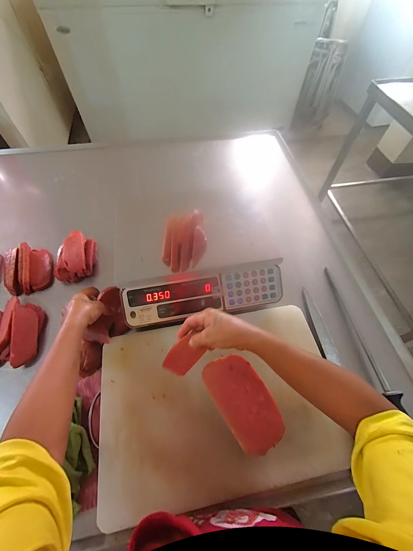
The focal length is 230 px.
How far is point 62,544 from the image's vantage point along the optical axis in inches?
8.97

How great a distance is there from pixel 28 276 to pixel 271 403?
1.989 ft

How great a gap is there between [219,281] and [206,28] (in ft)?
6.928

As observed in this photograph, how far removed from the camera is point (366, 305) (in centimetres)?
56.4

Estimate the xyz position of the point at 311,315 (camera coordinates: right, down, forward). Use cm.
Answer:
(24.3, 9.2, 53.9)

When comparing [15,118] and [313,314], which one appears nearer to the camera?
[313,314]

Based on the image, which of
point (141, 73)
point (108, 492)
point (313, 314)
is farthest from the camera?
point (141, 73)

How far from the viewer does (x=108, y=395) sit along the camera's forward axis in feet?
1.428

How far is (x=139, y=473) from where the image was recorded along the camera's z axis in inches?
14.86

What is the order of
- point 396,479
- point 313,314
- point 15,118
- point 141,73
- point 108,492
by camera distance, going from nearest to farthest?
point 396,479, point 108,492, point 313,314, point 15,118, point 141,73

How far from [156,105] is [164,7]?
616 millimetres

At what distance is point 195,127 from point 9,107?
1.424 meters

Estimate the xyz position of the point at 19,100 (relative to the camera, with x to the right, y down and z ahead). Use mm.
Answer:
(-1158, -1081, 1435)

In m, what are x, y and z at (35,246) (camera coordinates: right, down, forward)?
(-0.474, -0.079, 0.642)

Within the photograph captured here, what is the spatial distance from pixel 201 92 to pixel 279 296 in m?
2.229

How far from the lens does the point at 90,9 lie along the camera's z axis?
5.185 ft

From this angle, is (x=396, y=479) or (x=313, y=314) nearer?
(x=396, y=479)

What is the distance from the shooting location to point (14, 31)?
4.921 ft

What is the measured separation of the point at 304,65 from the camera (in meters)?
1.861

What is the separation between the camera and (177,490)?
0.367 meters

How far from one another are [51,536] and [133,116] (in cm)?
264.6

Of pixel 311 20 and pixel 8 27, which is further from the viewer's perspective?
pixel 311 20

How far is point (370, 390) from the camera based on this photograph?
0.299 meters
